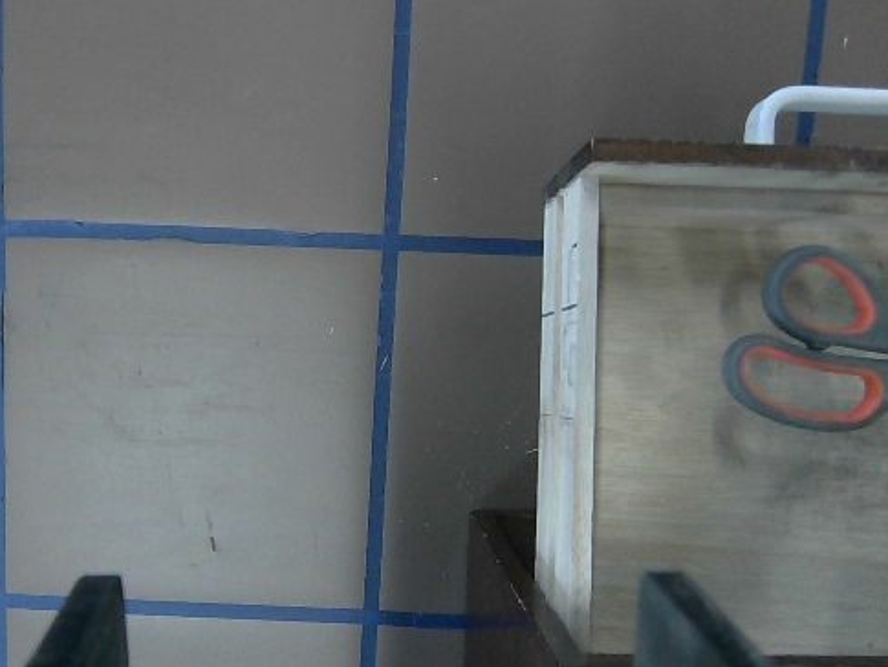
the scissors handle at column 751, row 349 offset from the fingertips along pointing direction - 260 mm
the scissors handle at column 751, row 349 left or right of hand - Right
